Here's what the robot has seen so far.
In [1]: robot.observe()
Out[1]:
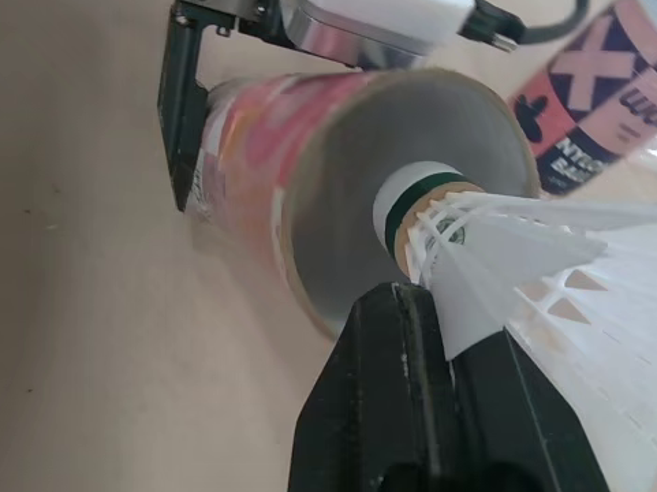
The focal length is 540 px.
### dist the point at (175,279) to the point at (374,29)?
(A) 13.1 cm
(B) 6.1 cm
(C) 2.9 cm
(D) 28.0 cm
(A)

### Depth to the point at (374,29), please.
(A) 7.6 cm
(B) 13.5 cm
(B)

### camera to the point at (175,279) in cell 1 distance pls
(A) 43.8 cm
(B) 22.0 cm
(B)

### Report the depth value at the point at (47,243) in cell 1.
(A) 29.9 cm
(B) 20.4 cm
(B)

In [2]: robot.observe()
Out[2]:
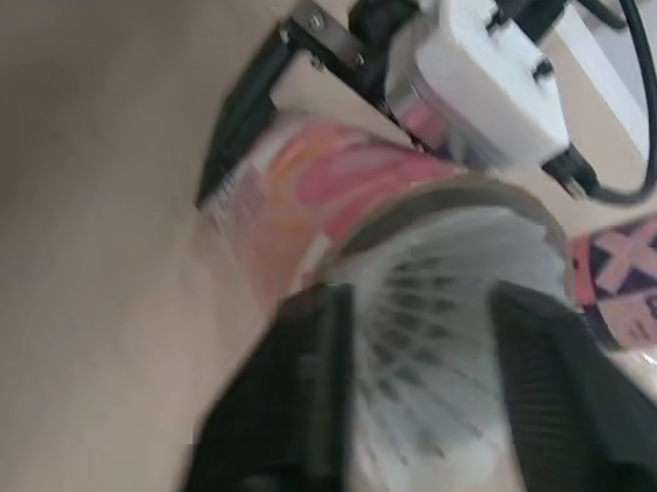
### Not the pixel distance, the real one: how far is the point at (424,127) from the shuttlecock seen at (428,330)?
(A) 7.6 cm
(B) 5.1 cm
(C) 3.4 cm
(B)

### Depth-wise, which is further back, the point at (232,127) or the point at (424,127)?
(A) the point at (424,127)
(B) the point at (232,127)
(B)

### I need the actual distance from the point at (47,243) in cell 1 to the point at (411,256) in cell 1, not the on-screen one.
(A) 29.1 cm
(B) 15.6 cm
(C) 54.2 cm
(B)

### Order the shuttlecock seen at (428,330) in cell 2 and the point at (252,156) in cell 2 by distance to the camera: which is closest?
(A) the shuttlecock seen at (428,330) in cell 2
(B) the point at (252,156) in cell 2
(A)

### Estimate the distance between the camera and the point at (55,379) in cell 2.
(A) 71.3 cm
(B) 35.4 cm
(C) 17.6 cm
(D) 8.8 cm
(C)

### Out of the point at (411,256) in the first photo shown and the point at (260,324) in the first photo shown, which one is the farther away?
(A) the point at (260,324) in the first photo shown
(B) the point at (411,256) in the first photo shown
(A)

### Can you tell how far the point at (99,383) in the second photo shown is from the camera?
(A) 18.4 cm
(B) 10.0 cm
(A)

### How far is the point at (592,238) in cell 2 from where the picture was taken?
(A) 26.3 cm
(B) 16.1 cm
(A)

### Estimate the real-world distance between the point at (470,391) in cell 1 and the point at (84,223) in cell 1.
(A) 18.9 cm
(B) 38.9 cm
(A)

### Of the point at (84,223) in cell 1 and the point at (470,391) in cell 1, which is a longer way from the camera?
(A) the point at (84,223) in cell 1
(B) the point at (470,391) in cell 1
(A)

